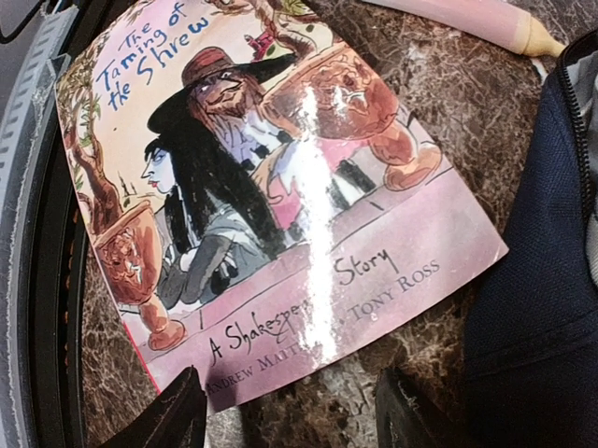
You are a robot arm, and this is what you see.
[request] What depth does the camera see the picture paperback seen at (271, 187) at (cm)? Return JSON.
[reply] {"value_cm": 9.9}
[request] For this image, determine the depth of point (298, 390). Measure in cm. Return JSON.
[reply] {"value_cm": 10.1}
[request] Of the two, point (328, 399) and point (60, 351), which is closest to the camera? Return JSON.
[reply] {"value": "point (328, 399)"}
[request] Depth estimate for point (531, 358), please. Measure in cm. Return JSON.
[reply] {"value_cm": 6.1}
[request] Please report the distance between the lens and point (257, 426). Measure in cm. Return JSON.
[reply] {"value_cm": 10.1}
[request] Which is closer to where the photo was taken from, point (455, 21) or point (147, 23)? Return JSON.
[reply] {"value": "point (455, 21)"}
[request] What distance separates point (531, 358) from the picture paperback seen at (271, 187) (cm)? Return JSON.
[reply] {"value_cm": 9.0}
